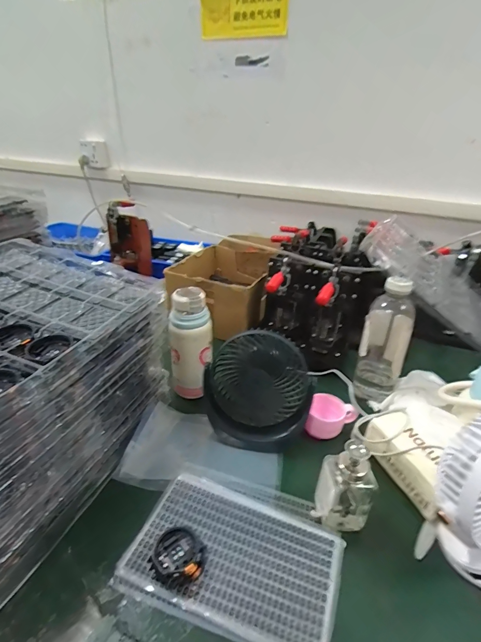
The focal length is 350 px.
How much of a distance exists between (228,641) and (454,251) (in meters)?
0.937

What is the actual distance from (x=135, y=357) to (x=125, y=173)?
99.7 cm

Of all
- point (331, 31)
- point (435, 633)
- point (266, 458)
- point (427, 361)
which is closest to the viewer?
point (435, 633)

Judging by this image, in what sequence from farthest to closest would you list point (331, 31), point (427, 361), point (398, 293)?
1. point (331, 31)
2. point (427, 361)
3. point (398, 293)

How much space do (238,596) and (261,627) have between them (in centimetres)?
3.5

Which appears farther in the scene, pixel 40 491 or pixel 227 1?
pixel 227 1

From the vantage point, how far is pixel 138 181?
1296 millimetres

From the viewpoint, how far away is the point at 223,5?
909 mm

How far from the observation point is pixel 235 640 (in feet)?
1.104

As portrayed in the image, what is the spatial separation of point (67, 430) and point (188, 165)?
50.73 inches

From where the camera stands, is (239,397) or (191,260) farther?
(191,260)

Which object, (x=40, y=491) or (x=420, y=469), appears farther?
(x=420, y=469)

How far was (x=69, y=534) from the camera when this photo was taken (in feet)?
1.391

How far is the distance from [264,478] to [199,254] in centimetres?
62.4

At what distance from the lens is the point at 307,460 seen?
560 millimetres

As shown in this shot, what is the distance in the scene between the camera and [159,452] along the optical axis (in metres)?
0.511

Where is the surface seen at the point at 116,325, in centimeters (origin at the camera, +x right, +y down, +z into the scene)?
(-15.7, 0.6, 44.4)

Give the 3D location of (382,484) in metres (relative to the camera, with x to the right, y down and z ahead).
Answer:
(0.207, 0.238, 0.510)

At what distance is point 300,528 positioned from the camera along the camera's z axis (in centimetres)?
43.7

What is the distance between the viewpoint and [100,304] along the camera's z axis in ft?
1.592

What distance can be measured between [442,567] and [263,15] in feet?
3.974

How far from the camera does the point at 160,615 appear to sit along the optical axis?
0.355 meters

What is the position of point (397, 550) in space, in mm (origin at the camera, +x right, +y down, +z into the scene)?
(195, 285, 434)
